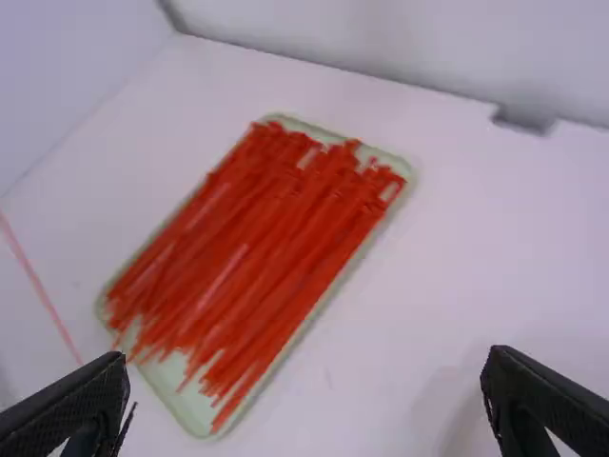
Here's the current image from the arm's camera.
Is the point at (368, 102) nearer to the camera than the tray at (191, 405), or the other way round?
tray at (191, 405)
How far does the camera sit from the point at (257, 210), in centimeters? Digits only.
47.8
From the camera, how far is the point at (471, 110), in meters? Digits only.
0.466
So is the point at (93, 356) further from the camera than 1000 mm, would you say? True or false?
False.
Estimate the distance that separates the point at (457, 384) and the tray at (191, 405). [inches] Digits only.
10.2
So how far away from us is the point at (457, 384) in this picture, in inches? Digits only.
12.5
